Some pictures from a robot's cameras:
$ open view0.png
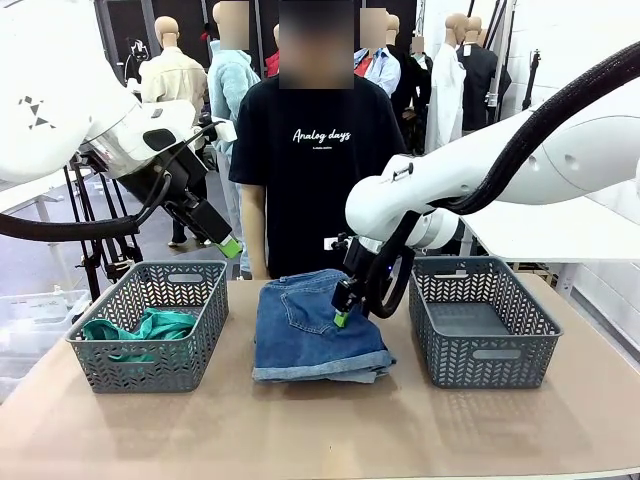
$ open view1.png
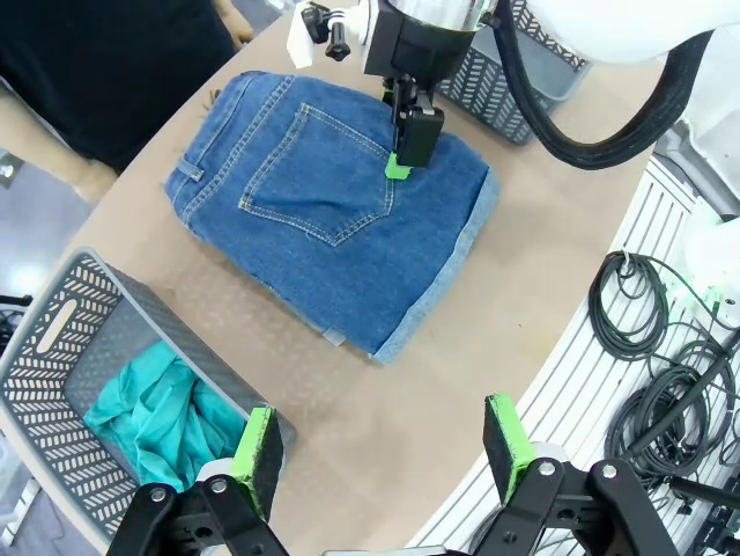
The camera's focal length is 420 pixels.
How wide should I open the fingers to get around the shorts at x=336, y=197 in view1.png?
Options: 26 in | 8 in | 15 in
8 in

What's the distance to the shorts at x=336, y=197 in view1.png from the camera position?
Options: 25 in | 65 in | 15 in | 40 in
15 in

